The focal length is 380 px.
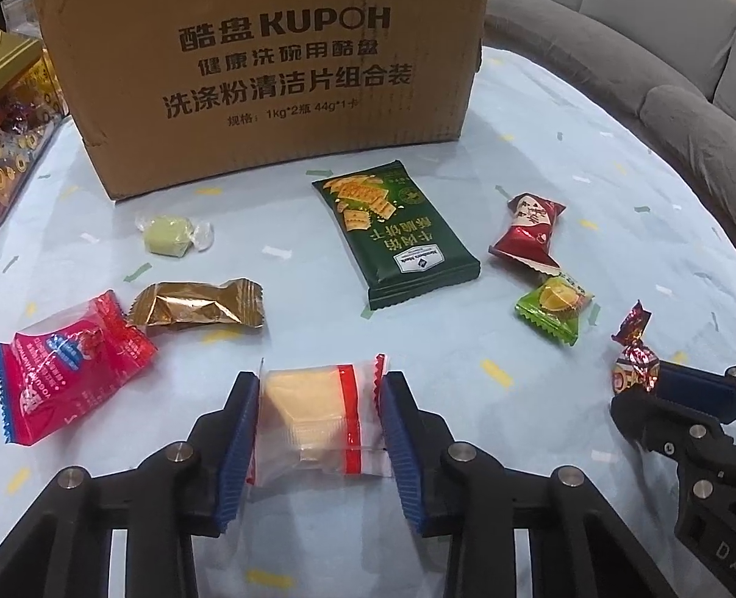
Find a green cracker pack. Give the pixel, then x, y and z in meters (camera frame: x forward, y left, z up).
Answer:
[394, 233], at (0.164, -0.012, 0.029)

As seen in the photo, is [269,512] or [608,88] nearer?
[269,512]

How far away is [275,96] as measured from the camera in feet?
0.548

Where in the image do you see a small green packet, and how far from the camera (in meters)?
(555, 308), 0.145 meters

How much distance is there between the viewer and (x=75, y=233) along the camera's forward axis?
0.168m

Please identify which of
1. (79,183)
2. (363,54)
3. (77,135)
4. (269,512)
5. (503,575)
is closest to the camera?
(503,575)

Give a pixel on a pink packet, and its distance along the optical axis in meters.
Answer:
(67,367), 0.098 meters

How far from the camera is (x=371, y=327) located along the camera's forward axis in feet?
0.486

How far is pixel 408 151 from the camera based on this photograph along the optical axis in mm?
222

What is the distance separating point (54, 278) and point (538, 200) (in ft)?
0.854

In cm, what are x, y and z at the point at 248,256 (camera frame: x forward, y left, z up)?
(16.5, 5.4, 1.9)

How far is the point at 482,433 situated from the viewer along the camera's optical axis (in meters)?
0.125

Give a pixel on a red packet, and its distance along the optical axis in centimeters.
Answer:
(528, 233), 16.3 centimeters

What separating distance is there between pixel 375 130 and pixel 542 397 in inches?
6.61

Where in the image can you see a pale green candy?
(171, 236)

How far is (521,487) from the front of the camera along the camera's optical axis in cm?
7.2

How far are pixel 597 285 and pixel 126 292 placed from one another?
232mm

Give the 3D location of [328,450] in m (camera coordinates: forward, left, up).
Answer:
(0.115, 0.012, -0.049)

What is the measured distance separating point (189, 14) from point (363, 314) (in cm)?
15.3

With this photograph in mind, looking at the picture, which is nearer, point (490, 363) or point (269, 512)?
point (269, 512)

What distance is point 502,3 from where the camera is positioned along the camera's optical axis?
841mm

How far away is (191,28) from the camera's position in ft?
0.396

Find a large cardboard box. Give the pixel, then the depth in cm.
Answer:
(263, 55), 14.6 cm
